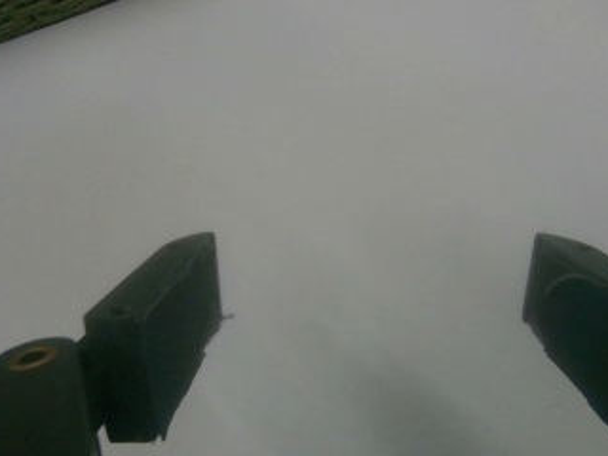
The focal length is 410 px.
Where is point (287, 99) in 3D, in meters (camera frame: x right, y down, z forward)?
(-0.009, -0.079, 0.257)

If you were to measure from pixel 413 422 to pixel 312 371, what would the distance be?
3.8 cm

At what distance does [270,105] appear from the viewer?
25.4cm

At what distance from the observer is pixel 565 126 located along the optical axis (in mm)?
217

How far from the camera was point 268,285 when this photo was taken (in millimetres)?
172

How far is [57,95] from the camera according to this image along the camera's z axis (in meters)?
0.282

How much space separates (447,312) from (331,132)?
122mm

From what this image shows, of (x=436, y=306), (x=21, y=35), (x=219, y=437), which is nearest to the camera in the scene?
(x=219, y=437)

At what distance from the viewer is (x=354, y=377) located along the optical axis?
0.470 ft

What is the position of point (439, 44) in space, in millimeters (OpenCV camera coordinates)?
(96, -130, 284)

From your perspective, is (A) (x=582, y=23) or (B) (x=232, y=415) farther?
(A) (x=582, y=23)

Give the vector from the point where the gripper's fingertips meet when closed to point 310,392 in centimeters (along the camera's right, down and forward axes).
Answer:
(-1.5, 5.0, 3.1)

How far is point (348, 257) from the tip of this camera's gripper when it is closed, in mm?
65

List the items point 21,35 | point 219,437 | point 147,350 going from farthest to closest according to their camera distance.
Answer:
point 21,35, point 219,437, point 147,350

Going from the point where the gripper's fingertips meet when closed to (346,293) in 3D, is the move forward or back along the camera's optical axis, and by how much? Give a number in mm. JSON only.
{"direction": "forward", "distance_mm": 54}

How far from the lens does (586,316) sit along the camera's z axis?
7.4 centimetres

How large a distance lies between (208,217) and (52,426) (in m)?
0.151

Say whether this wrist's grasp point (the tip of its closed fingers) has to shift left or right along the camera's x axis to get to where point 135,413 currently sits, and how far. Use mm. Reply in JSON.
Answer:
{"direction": "left", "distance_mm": 46}

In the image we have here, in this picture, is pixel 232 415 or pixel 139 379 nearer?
pixel 139 379

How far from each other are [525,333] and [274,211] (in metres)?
0.118

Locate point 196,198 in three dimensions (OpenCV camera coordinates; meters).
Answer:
(-0.052, -0.015, 0.208)

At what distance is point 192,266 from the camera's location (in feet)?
0.283

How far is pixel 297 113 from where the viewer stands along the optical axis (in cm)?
24.6

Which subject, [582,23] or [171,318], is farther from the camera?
[582,23]

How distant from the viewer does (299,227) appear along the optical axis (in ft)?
0.623

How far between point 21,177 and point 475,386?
0.798 ft

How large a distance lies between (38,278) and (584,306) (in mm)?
201
